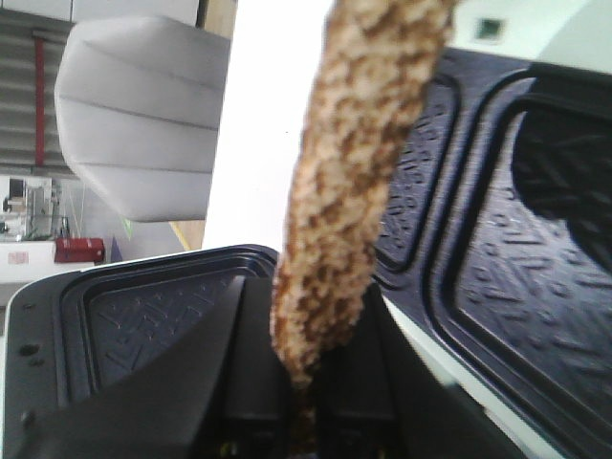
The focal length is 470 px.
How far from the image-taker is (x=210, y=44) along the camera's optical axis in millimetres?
1058

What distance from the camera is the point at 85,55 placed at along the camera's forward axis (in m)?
1.079

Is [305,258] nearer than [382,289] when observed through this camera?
Yes

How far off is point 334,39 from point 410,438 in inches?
2.22

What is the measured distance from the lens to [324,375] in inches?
3.17

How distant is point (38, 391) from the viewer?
0.697ft

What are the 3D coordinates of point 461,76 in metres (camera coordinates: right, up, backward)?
(0.075, 0.063, -0.228)

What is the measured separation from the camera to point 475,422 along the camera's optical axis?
72 millimetres

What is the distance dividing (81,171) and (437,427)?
1.218 m

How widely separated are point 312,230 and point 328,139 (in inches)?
0.58

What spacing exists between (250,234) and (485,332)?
376 mm

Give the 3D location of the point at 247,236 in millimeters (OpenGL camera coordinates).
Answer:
(-72, -34, -567)

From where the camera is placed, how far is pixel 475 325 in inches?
8.64

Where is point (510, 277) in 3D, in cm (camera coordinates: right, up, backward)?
(8.9, -3.0, -20.6)

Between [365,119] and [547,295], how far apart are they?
0.163 meters

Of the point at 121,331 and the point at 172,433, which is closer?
the point at 172,433

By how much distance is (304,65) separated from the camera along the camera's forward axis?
46.4 cm

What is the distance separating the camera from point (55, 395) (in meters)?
0.213

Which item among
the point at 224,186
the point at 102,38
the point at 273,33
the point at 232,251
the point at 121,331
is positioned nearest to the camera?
the point at 121,331

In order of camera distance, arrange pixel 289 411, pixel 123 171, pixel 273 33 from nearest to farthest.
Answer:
pixel 289 411, pixel 273 33, pixel 123 171

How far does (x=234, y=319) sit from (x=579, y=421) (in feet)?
0.509

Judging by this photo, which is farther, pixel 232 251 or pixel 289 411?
pixel 232 251

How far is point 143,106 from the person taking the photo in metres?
1.158
